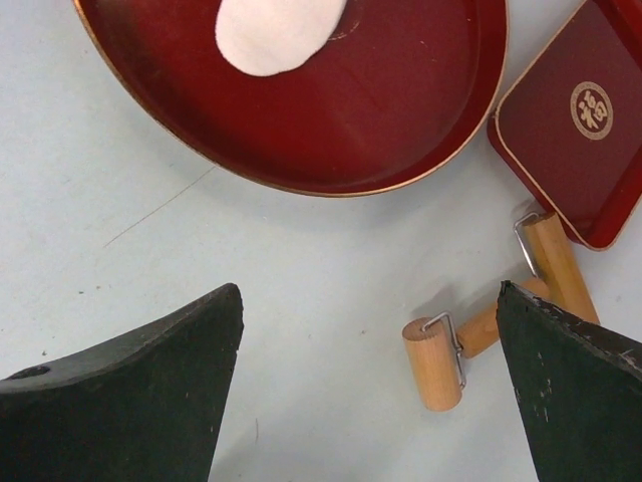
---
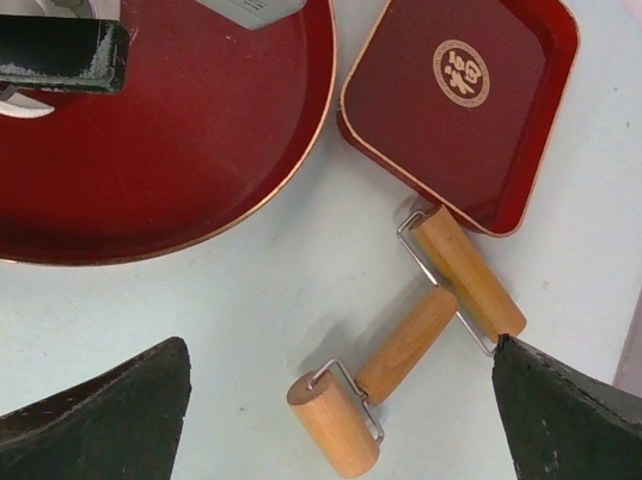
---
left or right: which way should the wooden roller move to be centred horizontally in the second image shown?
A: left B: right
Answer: A
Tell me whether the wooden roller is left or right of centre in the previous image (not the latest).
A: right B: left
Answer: A
